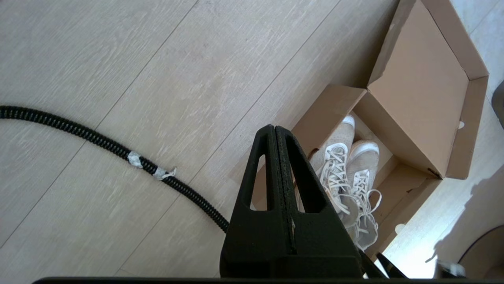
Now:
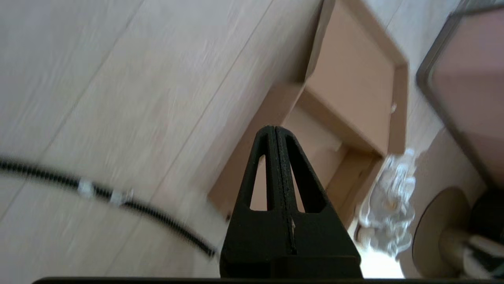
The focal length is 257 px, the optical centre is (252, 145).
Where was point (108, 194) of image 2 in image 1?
[152, 168]
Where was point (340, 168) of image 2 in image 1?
[387, 180]
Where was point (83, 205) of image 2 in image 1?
[129, 174]
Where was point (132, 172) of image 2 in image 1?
[178, 151]
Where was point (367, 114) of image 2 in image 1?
[430, 128]
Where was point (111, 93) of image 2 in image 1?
[170, 69]
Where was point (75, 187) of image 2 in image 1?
[124, 157]
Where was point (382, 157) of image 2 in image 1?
[438, 178]
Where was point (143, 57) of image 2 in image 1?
[207, 37]
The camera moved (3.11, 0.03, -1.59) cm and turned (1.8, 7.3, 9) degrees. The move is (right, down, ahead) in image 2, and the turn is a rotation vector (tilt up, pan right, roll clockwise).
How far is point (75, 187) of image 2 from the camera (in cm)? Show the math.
Match in image 1: (124, 157)
Lens distortion: small
Without the rotation = (124, 157) rotated by (-1.8, -7.3, -9) degrees = (84, 190)
Shift in x = 84 − 75 = 9 px, too small to triangulate
Estimated depth ≈ 44.6 cm
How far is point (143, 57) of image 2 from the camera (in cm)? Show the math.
Match in image 1: (207, 37)
Lens distortion: small
Without the rotation = (207, 37) rotated by (-1.8, -7.3, -9) degrees = (157, 54)
Shift in x = 157 − 143 = 14 px
Pixels from centre = 157 − 252 = -95 px
Depth = (focal length × move right − pixels from centre × move ahead) ÷ shift = (257 × 3.11 − (-95) × (-1.59)) ÷ 14 = (799.27 − 151.05) ÷ 14 = 648.22 ÷ 14 = 46.3 cm
